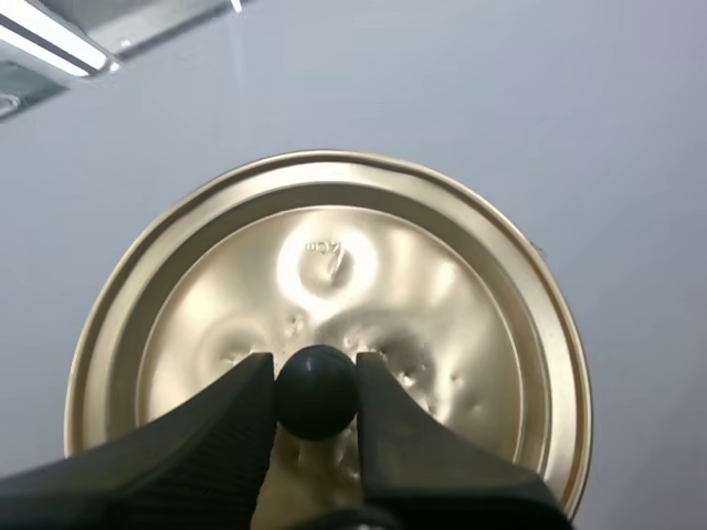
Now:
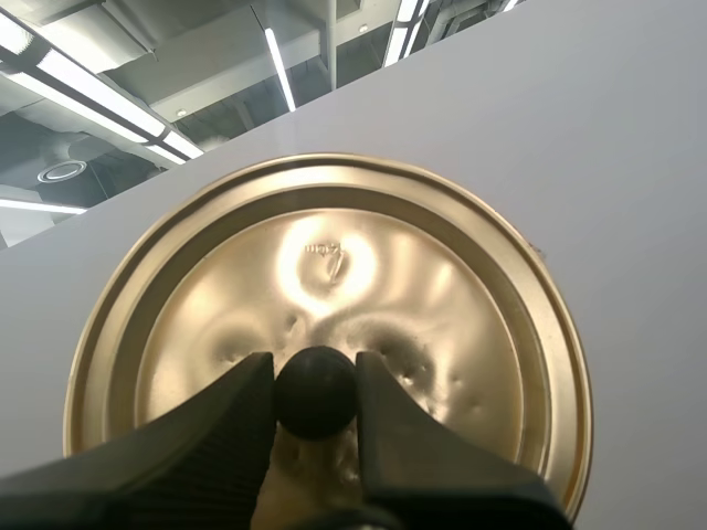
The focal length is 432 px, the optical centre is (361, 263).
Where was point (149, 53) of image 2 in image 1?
out of view
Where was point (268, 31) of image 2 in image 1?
out of view
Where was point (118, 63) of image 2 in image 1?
out of view
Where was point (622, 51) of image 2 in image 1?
out of view
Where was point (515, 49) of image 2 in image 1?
out of view
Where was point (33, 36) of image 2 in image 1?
out of view
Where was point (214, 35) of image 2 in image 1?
out of view
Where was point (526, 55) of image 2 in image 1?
out of view
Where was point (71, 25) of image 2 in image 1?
out of view
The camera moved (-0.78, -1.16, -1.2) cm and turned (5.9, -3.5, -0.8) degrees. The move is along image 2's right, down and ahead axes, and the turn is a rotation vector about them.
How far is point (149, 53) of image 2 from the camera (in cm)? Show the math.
Match in image 1: out of view, so can't triangulate
Depth ≈ 41.3 cm
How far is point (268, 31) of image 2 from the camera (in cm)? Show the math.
Match in image 1: out of view, so can't triangulate
Depth ≈ 41.9 cm
